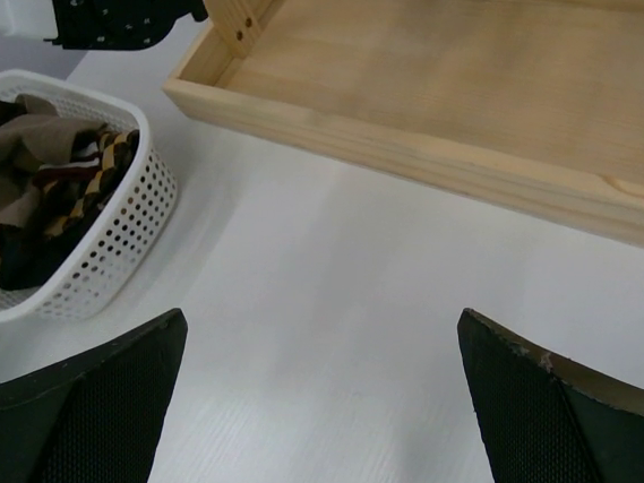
Depth of the spot at pixel [353, 350] from the viewer?
[A] 17.6cm
[B] 34.9cm
[B] 34.9cm
between the spot at pixel [555, 457] and the spot at pixel [217, 207] which is further from camera
[A] the spot at pixel [217, 207]
[B] the spot at pixel [555, 457]
[A] the spot at pixel [217, 207]
How far is the spot at pixel [520, 391] from where the picture was taken?
[A] 38.8cm
[B] 19.8cm
[C] 5.1cm
[D] 10.1cm
[D] 10.1cm
Find the distance between the spot at pixel [439, 7] and the camera.
[A] 25.3cm
[B] 166.5cm
[C] 88.9cm
[D] 47.4cm
[D] 47.4cm
Guess how far the spot at pixel [611, 295] is from the lens.
[A] 15.9cm
[B] 30.3cm
[C] 8.4cm
[D] 57.7cm
[B] 30.3cm
Report the point-to-point distance between the spot at pixel [611, 295] and the spot at pixel [555, 457].
[A] 17.2cm
[B] 26.9cm
[C] 11.1cm
[B] 26.9cm
